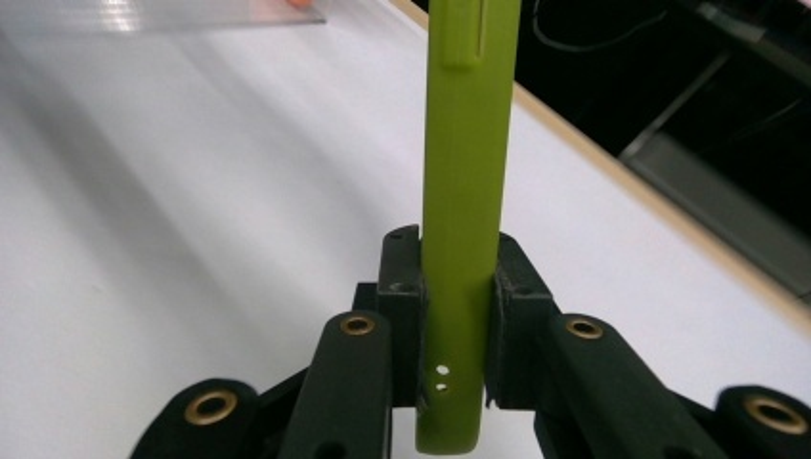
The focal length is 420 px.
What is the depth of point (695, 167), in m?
1.437
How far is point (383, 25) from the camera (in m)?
0.404
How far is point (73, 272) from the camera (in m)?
0.156
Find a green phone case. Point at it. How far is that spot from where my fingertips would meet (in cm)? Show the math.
Where the fingertips would meet: at (438, 253), depth ≈ 11.2 cm
Green phone case: at (465, 190), depth ≈ 7.5 cm
Ahead = object depth − fingertip depth = 7.5 − 11.2 = -3.7 cm
Right of the fingertips ≈ 0.2 cm
Down from the fingertips ≈ -1.4 cm
Total distance = √(ahead² + right² + down²) = √((-3.7)² + 0.2² + (-1.4)²) = 4.0 cm
